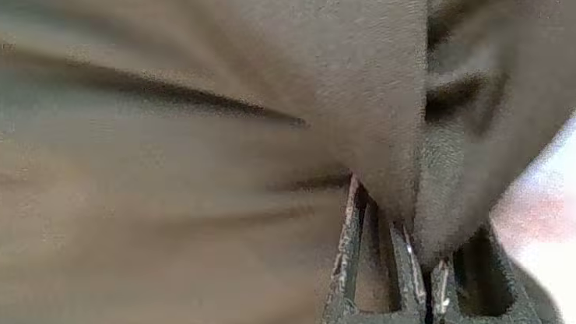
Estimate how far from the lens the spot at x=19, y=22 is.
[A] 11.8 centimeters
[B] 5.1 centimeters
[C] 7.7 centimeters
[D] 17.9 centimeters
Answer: D
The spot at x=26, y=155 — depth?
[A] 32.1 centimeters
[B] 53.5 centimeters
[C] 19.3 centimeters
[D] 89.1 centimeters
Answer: C
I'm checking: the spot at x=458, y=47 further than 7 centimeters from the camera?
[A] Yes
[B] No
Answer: A
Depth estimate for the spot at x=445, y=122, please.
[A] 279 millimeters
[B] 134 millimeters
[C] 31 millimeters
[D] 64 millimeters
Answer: B
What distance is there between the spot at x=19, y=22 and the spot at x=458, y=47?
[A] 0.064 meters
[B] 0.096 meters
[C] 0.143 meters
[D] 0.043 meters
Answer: C
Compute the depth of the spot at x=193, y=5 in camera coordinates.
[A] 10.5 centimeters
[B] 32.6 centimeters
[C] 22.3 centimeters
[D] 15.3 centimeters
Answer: D
